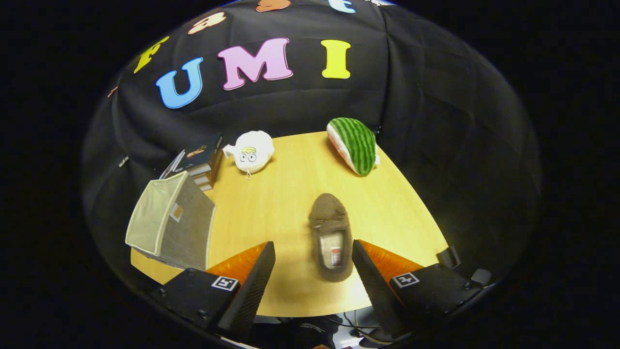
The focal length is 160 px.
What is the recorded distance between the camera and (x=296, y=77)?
660 mm

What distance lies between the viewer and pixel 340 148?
0.514m

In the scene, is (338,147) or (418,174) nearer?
(338,147)

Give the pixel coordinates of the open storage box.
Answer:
(169,220)

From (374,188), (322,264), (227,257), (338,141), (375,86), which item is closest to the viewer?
(322,264)

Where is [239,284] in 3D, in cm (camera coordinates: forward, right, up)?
(6.5, -4.3, -6.9)

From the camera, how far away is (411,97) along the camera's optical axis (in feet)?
2.186

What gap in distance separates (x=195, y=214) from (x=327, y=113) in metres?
0.869

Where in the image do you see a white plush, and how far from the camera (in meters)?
[251, 151], 0.523 meters

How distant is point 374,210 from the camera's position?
40.2 centimetres

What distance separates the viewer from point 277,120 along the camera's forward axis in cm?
82.7

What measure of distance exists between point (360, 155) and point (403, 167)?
0.618 metres

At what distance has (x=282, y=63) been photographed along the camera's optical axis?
0.577 meters

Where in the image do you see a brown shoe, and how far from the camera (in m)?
(331, 236), 0.312 m

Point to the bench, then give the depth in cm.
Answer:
[290,194], 47.8 cm

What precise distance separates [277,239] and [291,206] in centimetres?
12.0

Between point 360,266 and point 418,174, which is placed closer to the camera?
point 360,266

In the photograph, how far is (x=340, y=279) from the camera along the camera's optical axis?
24.3cm

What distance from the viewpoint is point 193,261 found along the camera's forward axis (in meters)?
0.245

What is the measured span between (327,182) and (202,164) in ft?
1.421

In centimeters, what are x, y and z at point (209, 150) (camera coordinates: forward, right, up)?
(51.0, -40.8, 13.5)
